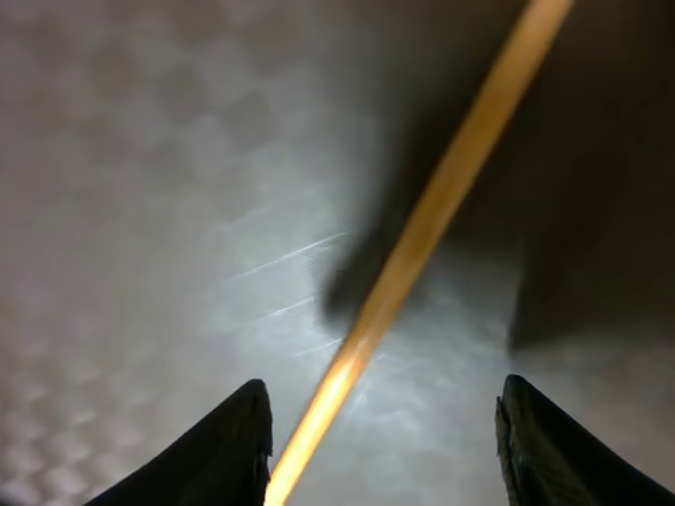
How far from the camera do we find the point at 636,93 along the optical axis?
0.270ft

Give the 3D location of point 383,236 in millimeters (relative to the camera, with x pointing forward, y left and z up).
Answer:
(106, -11, 4)

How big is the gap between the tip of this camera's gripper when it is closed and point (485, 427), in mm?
38

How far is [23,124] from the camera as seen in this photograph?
0.407 ft

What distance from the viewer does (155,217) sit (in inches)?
4.81

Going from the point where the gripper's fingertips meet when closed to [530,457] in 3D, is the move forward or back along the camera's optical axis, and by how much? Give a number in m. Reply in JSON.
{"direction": "back", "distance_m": 0.019}

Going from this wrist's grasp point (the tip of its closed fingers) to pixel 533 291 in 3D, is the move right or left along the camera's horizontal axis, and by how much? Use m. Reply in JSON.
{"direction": "right", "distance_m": 0.036}

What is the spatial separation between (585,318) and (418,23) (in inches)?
2.89

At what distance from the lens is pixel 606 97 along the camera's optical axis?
84mm

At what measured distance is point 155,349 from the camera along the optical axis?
0.137 metres

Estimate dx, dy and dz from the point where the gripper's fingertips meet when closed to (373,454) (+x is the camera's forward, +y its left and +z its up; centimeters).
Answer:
(3.3, -0.2, -2.2)

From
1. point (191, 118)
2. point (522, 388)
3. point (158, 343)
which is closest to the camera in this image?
point (522, 388)

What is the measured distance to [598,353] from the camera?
0.100 m

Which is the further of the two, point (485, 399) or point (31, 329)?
point (31, 329)

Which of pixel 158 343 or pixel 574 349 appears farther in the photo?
pixel 158 343

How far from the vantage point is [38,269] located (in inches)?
5.47

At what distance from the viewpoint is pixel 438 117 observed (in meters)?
0.094

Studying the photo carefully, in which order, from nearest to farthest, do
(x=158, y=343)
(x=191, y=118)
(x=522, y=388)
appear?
(x=522, y=388) → (x=191, y=118) → (x=158, y=343)

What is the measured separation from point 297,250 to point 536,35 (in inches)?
2.74

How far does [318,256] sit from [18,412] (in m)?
0.126

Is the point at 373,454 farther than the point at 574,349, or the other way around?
the point at 373,454

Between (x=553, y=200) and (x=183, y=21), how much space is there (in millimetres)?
90

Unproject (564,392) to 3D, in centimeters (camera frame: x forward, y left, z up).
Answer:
(10.6, -5.5, -3.4)

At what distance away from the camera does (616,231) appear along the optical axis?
9.1 cm

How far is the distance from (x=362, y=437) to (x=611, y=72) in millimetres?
107

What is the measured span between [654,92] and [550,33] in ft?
0.075

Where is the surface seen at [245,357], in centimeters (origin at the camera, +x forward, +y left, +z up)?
(12.9, 2.5, -2.9)
